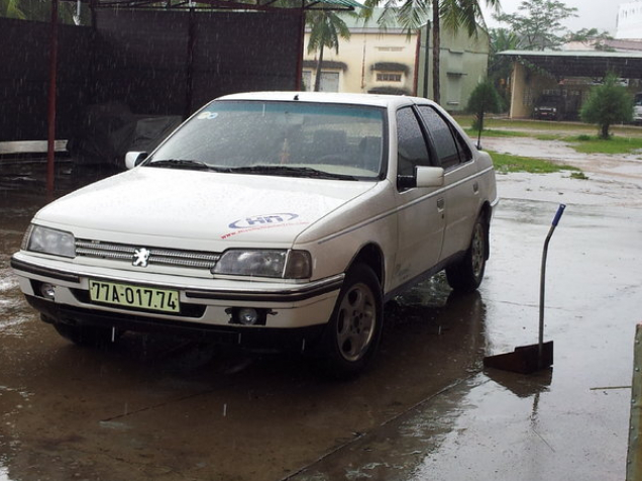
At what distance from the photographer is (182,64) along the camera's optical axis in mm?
16865

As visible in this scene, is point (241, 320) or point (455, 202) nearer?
point (241, 320)

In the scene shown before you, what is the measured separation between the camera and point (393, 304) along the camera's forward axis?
23.8ft

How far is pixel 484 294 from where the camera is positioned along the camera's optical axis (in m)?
7.69

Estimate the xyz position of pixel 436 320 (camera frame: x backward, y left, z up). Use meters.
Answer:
(-6.82, -0.83, -0.57)

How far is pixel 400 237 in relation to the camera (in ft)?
18.7

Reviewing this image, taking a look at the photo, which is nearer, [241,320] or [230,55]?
[241,320]

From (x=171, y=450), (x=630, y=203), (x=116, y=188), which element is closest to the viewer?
(x=171, y=450)

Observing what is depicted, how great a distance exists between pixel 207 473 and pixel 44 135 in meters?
14.2

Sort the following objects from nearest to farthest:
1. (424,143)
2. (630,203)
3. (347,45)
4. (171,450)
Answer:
(171,450) < (424,143) < (630,203) < (347,45)

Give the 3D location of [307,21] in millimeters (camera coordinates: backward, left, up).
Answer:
(-48205, 693, 11123)

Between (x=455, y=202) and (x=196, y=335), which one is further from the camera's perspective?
(x=455, y=202)

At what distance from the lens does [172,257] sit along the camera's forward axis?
15.4ft

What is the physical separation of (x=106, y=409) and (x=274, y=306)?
0.98 meters

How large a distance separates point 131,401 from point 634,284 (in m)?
5.03

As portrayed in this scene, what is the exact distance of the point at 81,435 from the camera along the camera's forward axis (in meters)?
4.31

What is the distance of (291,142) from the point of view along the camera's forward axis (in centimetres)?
595

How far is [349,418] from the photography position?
15.5 ft

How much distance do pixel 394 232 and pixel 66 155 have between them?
13185 millimetres

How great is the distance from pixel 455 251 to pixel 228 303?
284cm

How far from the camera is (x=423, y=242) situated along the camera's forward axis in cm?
615

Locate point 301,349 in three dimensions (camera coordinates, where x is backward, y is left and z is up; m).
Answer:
(-4.88, 0.10, -0.56)

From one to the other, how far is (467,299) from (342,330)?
8.44 ft
